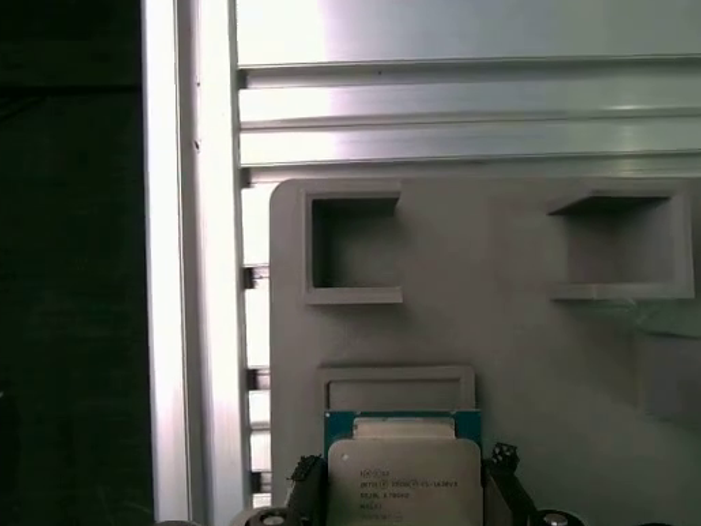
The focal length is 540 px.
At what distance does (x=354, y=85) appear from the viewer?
8.65 inches

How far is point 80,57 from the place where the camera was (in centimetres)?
107.3

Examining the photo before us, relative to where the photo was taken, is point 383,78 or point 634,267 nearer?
point 634,267

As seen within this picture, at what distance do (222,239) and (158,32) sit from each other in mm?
88

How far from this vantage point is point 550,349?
0.205 metres

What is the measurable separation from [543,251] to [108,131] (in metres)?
1.053

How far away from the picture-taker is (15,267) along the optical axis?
106.5 centimetres

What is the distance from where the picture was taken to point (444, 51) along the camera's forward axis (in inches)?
8.58

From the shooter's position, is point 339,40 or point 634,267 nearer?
point 634,267

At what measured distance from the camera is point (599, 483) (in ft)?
0.666

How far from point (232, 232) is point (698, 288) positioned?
18.6 centimetres

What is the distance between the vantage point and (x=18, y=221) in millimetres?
1069

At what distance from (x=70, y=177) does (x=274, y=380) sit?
1.028 m

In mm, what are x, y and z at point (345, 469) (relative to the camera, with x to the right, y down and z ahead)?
(-1, 58, 150)

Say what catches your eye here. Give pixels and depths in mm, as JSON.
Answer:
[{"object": "cpu", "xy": [404, 518], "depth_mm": 148}, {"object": "counter", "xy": [508, 27], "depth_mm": 218}, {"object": "grey tray", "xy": [536, 380], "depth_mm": 205}]

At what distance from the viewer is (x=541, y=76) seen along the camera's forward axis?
0.715 feet

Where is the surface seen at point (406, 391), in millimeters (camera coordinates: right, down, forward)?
(20, 46, 194)
